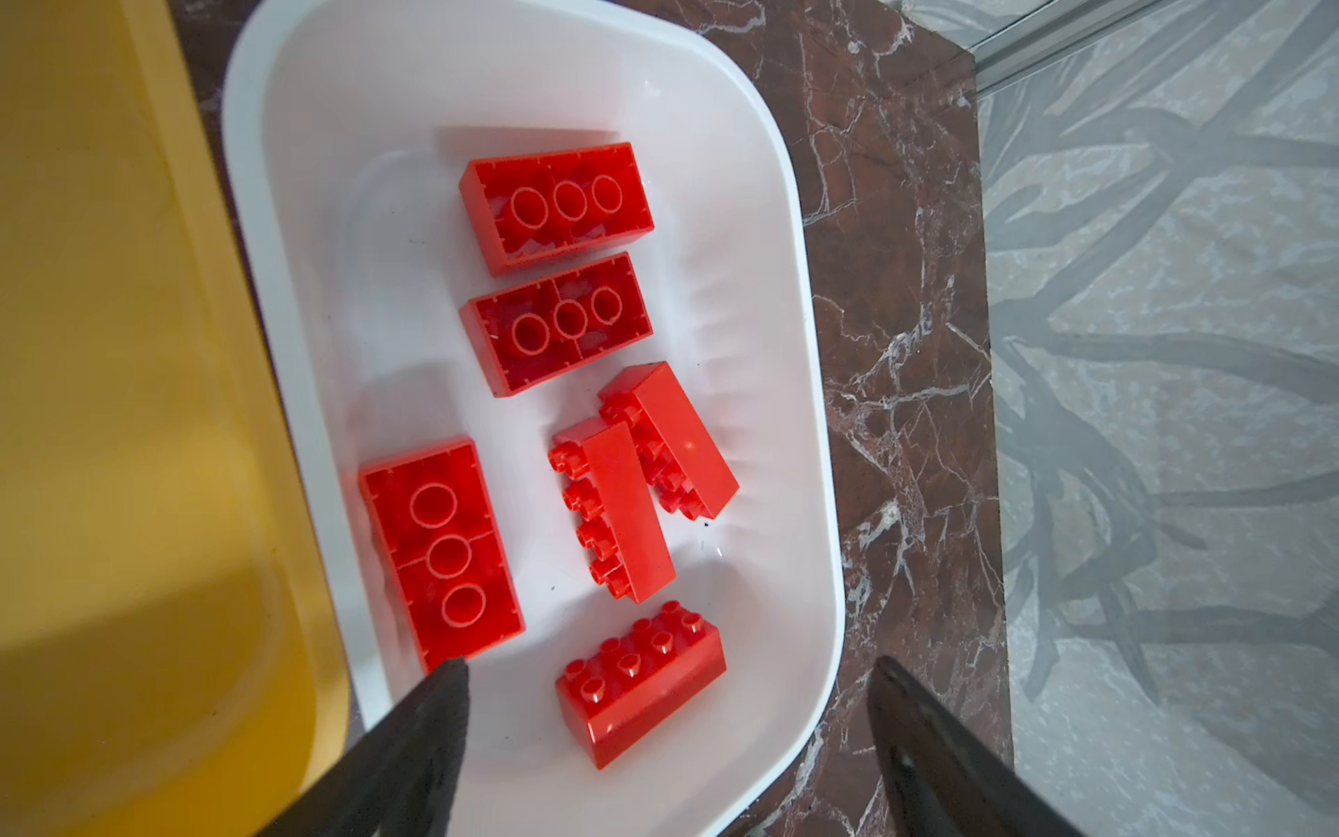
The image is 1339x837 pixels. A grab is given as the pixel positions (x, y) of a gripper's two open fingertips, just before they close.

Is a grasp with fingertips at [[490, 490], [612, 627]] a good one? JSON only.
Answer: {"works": false, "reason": "slips"}

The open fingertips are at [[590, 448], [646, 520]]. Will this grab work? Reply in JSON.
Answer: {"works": false, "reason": "finger_hits_object"}

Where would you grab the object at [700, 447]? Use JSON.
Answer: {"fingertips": [[566, 402], [679, 535]]}

